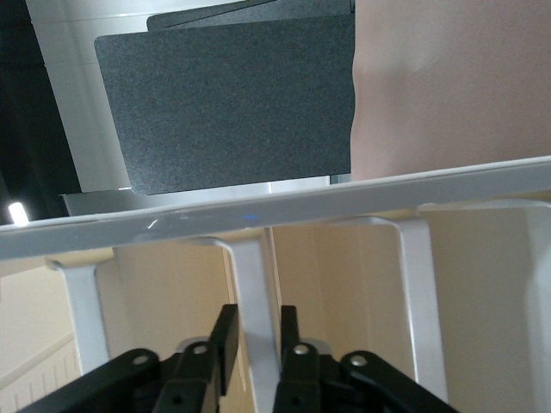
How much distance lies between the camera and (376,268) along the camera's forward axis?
0.164 metres

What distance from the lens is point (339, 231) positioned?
0.206 metres

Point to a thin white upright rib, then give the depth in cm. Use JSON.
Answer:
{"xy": [256, 301], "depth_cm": 12.6}

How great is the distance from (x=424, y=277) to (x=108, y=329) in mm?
129

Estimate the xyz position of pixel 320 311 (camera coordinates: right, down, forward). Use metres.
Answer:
(0.030, 0.072, 0.237)

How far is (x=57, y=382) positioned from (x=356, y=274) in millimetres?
184

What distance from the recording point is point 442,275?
243 millimetres

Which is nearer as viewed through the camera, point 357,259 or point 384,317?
point 384,317

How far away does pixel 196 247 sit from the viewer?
19.9 centimetres

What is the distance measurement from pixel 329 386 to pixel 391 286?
2.37 inches

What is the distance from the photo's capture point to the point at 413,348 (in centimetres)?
14.1

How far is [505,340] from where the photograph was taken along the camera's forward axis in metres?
0.186

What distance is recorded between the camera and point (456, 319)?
0.234 metres

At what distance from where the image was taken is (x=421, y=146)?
0.318m

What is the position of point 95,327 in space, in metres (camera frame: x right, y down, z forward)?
(-0.071, 0.045, 0.128)

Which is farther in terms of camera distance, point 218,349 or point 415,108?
point 415,108

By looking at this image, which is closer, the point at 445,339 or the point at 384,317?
the point at 384,317

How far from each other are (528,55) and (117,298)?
0.242 m
